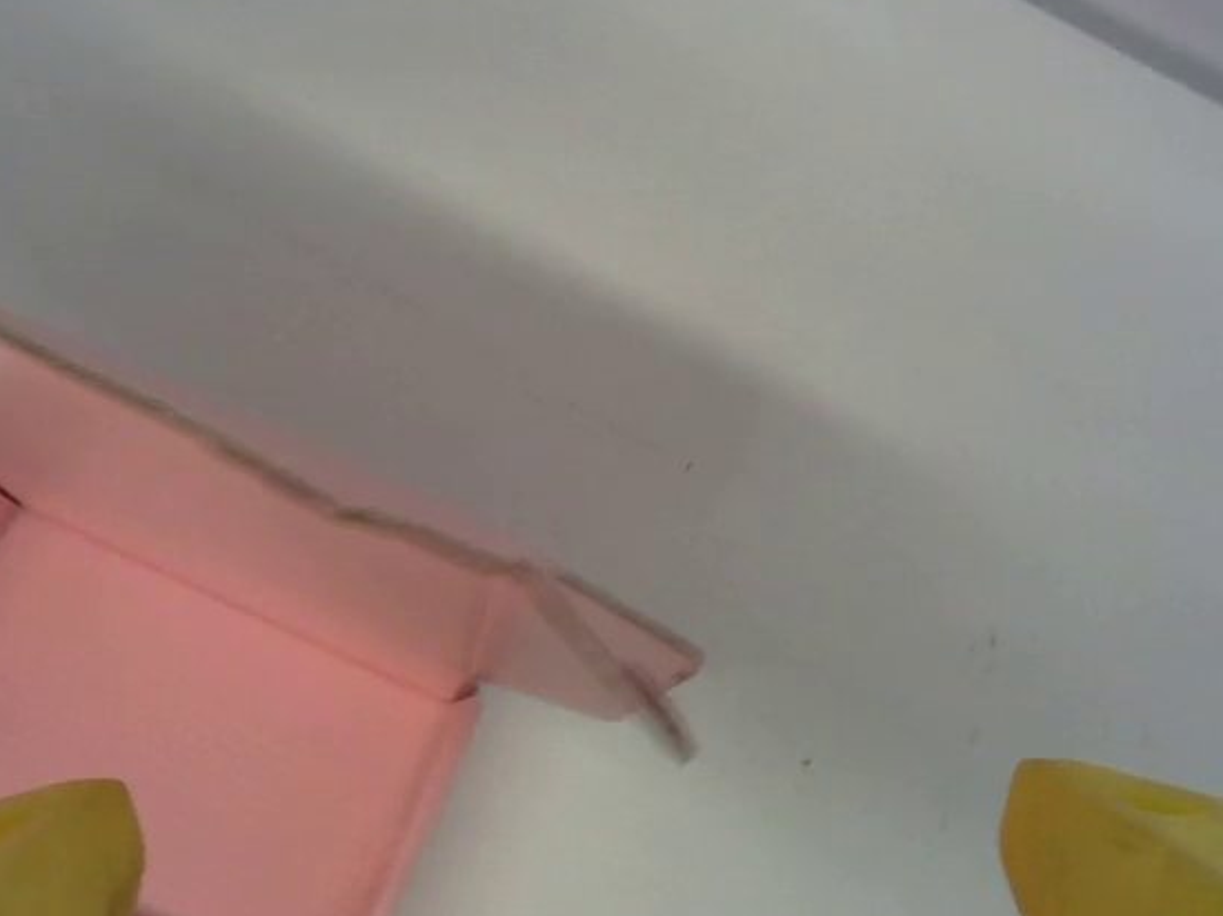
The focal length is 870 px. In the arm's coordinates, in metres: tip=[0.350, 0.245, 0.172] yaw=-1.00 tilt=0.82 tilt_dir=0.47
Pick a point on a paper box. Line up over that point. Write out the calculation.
Paper box: at (85, 590)
Going straight down, the gripper lands at: (502, 801)
Gap right in the image ≈ -0.118 m
Gap up in the image ≈ 0.057 m
Image right, in the arm's axes = (cos(yaw), sin(yaw)) = (cos(-1.00), sin(-1.00)) = (0.540, -0.841)
Image up, in the arm's axes = (-sin(yaw), cos(yaw)) = (0.841, 0.540)
Move = gap right × image right + gap up × image up = -0.118 × (0.540, -0.841) + 0.057 × (0.841, 0.540) = (-0.016, 0.130) m
Goal = tip + move = (0.350, 0.245) + (-0.016, 0.130) = (0.334, 0.375) m
Length of the move = √((-0.016)² + 0.130²) = 0.131 m
Lined up to begin with (within 0.02 m)? 0.131 ≥ 0.02, so no
